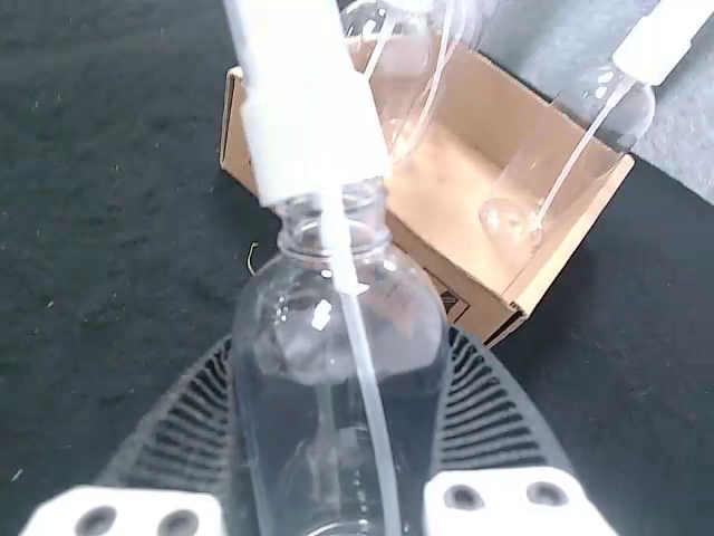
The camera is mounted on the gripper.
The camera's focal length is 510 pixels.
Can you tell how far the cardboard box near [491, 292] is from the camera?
Roughly 17.3 cm.
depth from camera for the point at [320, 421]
Roughly 9.9 cm.
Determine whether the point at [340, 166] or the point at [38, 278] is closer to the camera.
The point at [340, 166].
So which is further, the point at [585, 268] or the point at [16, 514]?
The point at [585, 268].
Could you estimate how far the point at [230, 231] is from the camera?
Roughly 22.3 cm.
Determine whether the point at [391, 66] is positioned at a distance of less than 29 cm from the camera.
Yes.
